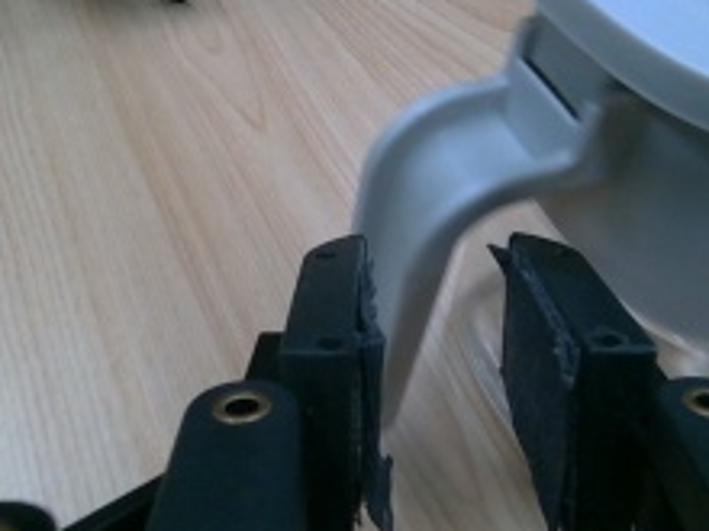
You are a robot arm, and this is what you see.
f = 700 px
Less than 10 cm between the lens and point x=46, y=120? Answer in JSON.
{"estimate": false}
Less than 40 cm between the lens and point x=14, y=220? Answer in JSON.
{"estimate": true}
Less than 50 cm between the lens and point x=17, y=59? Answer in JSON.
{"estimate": true}
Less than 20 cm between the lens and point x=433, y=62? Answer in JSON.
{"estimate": false}
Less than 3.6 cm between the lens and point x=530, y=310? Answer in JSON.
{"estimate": false}
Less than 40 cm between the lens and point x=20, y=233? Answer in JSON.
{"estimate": true}
